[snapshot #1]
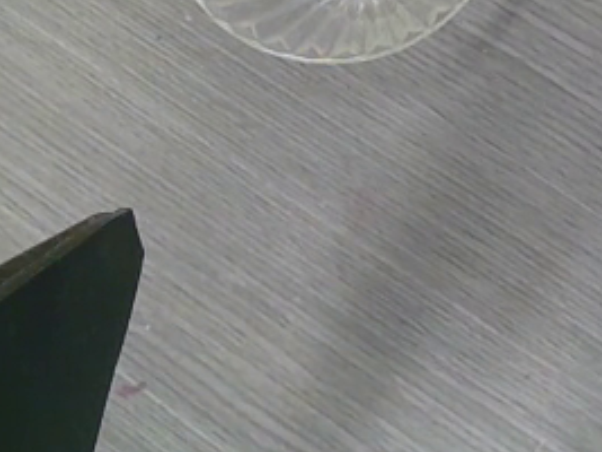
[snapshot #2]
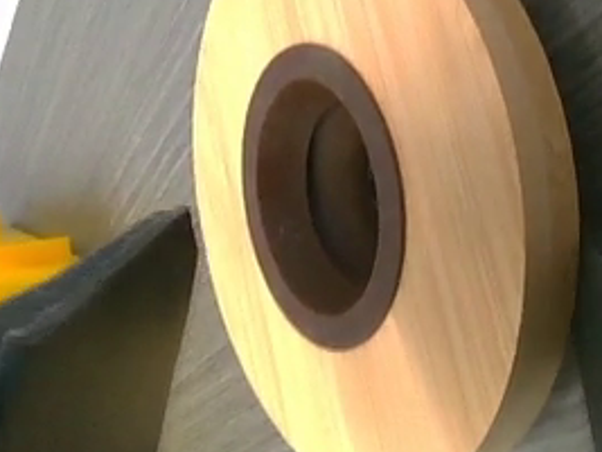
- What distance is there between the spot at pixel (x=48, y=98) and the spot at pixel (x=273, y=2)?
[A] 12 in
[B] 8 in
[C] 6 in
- A
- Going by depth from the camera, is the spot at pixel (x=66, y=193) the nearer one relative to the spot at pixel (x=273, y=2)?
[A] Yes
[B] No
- B
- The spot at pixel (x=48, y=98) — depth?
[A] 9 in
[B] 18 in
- B
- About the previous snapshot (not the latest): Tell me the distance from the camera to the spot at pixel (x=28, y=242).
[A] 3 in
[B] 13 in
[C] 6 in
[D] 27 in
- B
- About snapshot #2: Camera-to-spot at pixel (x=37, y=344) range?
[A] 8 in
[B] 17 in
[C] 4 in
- C
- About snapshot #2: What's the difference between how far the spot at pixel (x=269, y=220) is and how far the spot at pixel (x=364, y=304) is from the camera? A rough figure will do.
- 1 in.
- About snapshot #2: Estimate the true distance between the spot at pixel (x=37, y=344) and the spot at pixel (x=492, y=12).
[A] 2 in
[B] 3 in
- B
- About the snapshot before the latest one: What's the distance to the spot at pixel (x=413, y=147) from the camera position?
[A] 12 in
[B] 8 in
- A
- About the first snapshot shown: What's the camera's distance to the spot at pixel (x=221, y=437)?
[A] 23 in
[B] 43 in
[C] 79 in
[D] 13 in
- D
